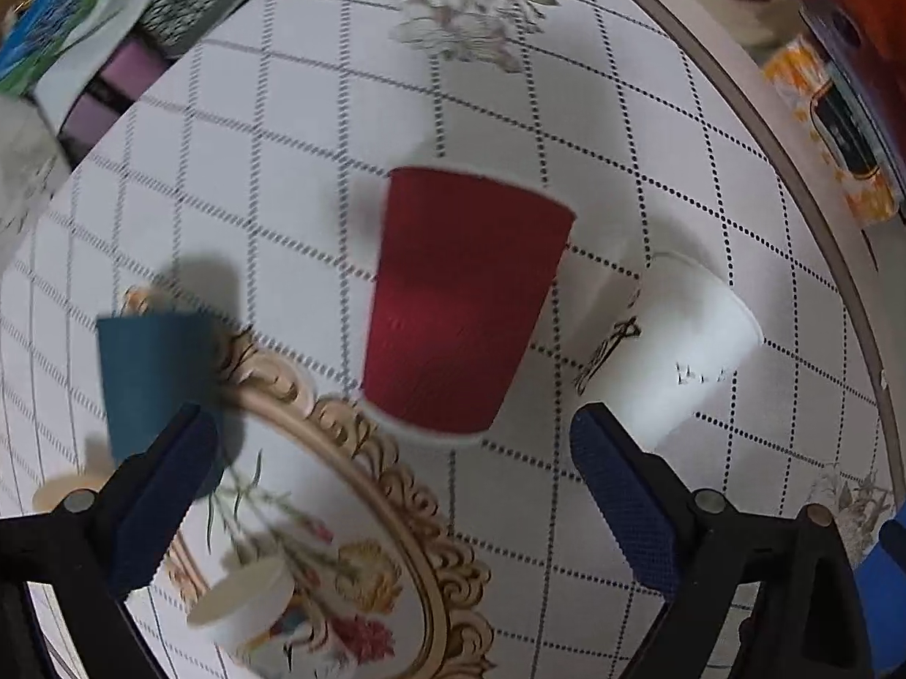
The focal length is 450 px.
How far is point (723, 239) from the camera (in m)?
0.21
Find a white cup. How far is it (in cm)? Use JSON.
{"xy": [681, 350], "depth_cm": 15.8}
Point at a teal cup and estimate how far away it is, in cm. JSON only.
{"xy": [154, 372], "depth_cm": 19.8}
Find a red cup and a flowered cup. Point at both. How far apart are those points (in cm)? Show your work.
Red cup: pixel (462, 306), depth ≈ 16.8 cm
Flowered cup: pixel (271, 636), depth ≈ 17.6 cm
Gap across the image ≈ 20.1 cm
Depth gap = 17.6 − 16.8 = 0.8 cm
Distance = √(gap across the image² + depth gap²) = √(20.1² + 0.8²) = 20.1 cm
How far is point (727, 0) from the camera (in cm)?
22.7
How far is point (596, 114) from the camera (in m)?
0.24
